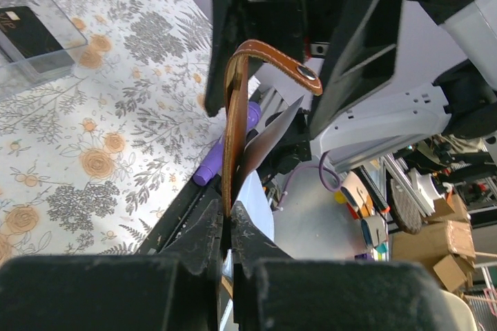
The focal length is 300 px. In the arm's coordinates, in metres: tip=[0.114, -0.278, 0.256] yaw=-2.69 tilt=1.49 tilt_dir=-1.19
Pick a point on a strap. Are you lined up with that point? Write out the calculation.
Strap: at (236, 125)
Where the gripper would land if lowered vertically: (70, 285)
Offset right in the picture ≈ -0.024 m, ignoring height (the point only appears right of the landing spot because of the viewpoint)
Offset up in the picture ≈ 0.017 m
Picture right, in the arm's axes = (cos(yaw), sin(yaw)) = (cos(-2.69), sin(-2.69)) = (-0.900, -0.436)
Picture up, in the arm's axes = (-sin(yaw), cos(yaw)) = (0.436, -0.900)
Move = offset right × picture right + offset up × picture up = -0.024 × (-0.900, -0.436) + 0.017 × (0.436, -0.900) = (0.029, -0.005) m
Target = tip + move = (0.114, -0.278) + (0.029, -0.005) = (0.143, -0.283) m
Length of the move = √(0.029² + (-0.005)²) = 0.029 m
Lined up (within 0.02 m)? 0.029 ≥ 0.02, so no
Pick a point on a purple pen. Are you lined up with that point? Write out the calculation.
Purple pen: at (210, 167)
Where the gripper would land if lowered vertically: (70, 285)
Offset right in the picture ≈ 0.160 m
Offset up in the picture ≈ 0.210 m
Picture right, in the arm's axes = (cos(yaw), sin(yaw)) = (cos(-2.69), sin(-2.69)) = (-0.900, -0.436)
Picture up, in the arm's axes = (-sin(yaw), cos(yaw)) = (0.436, -0.900)
Move = offset right × picture right + offset up × picture up = 0.160 × (-0.900, -0.436) + 0.210 × (0.436, -0.900) = (-0.052, -0.259) m
Target = tip + move = (0.114, -0.278) + (-0.052, -0.259) = (0.062, -0.537) m
Length of the move = √((-0.052)² + (-0.259)²) = 0.264 m
Lined up (within 0.02 m)? 0.264 ≥ 0.02, so no
